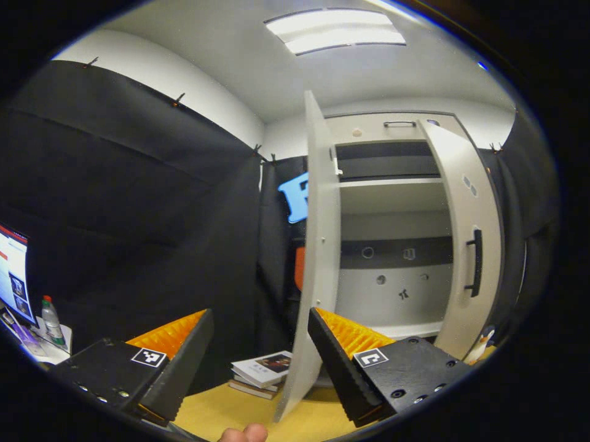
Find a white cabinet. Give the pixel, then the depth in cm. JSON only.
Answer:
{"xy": [392, 197], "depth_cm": 53.5}

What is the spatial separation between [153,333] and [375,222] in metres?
0.700

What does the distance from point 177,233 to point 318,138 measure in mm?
662

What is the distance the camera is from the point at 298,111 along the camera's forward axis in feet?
5.868

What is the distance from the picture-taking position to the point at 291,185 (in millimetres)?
1215

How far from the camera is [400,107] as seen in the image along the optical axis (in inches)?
54.75

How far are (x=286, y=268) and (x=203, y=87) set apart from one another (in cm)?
163.5

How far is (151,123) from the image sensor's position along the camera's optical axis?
0.520 m

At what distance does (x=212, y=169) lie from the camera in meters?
0.859

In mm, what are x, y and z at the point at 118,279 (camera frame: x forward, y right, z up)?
(444, -586, -226)

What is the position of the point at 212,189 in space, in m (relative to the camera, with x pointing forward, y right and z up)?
(0.861, -0.382, 0.167)

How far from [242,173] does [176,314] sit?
0.894 m

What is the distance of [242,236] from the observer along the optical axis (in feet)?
3.492

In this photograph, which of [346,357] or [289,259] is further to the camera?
[289,259]

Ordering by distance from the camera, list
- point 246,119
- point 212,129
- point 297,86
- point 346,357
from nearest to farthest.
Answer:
point 346,357 < point 212,129 < point 297,86 < point 246,119

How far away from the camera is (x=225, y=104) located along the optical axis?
1.340 meters

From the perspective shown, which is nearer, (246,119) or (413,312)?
(413,312)

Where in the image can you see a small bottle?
(51, 318)

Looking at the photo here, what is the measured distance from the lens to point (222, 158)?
91.9 cm

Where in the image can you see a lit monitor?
(9, 267)
